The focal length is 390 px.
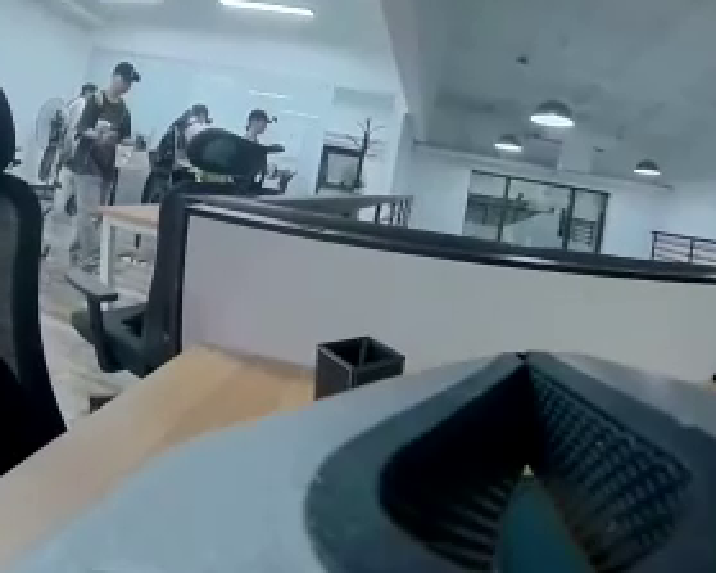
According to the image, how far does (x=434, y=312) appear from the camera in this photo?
2.341 feet

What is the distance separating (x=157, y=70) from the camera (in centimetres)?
536.1

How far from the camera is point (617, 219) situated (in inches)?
253.84

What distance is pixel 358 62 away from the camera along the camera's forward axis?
4.790m

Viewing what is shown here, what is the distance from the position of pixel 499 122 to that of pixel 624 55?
116.92 inches

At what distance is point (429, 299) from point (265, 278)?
29.6cm

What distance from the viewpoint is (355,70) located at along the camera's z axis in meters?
4.834

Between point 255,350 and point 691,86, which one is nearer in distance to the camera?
point 255,350

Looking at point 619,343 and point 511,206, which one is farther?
point 511,206

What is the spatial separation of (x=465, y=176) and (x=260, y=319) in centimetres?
726.2

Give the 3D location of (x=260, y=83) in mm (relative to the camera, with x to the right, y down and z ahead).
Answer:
(-1522, -2688, 5160)

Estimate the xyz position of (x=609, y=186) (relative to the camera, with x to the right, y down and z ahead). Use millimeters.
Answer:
(4907, -1809, 6387)

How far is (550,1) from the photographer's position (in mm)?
3020

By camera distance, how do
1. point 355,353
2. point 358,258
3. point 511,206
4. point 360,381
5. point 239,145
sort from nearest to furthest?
point 360,381 → point 355,353 → point 358,258 → point 239,145 → point 511,206

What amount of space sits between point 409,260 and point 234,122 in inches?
214.62

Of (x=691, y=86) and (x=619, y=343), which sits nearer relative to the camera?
(x=619, y=343)

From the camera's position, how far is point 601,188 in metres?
6.476

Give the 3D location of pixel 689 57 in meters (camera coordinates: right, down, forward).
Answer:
(3.959, -2.690, 2.966)

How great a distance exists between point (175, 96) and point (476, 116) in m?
5.052

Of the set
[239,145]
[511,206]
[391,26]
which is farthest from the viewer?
[511,206]

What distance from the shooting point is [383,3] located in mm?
1897

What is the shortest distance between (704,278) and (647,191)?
24.962 ft

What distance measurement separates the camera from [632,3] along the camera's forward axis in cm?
250.3
